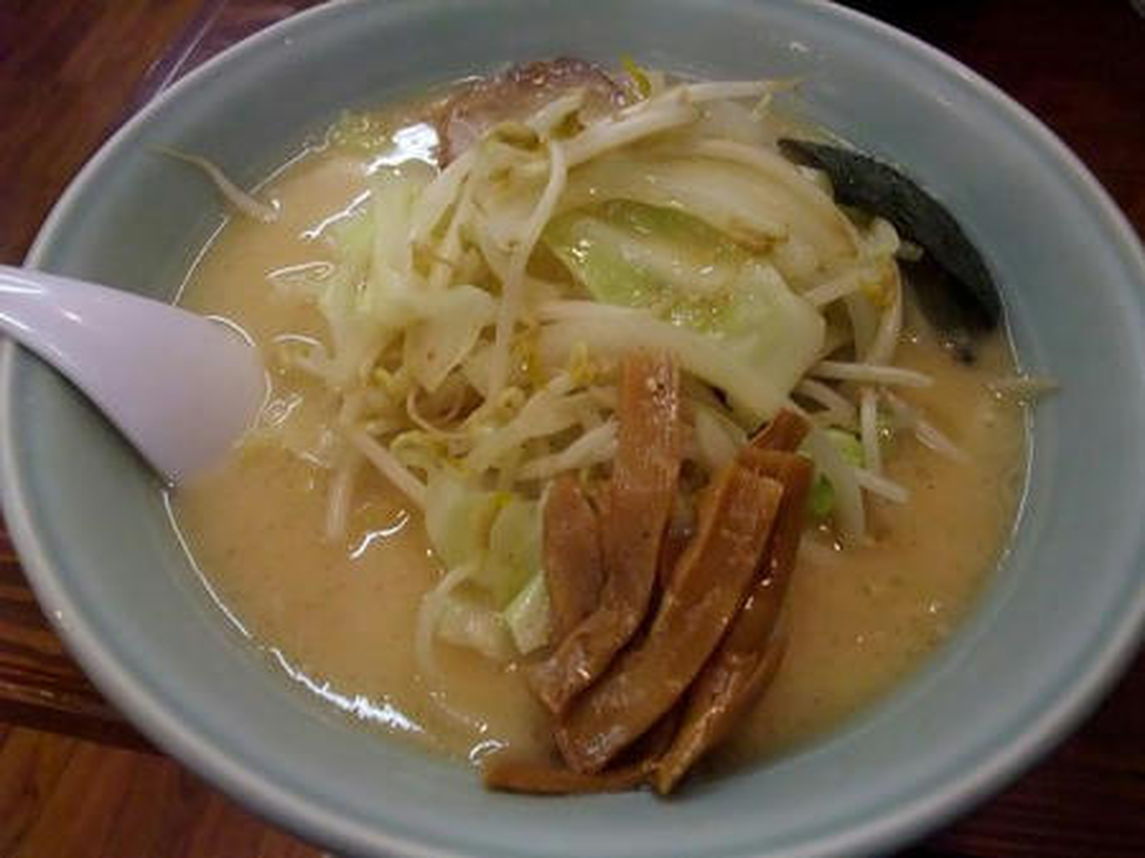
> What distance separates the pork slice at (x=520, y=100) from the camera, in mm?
336 mm
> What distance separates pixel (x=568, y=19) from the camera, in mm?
358 mm
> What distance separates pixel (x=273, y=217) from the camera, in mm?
333 mm
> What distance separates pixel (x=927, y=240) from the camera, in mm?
311 mm
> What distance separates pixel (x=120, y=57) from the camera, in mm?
384 mm
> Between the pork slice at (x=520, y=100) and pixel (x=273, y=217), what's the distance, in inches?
2.1 in
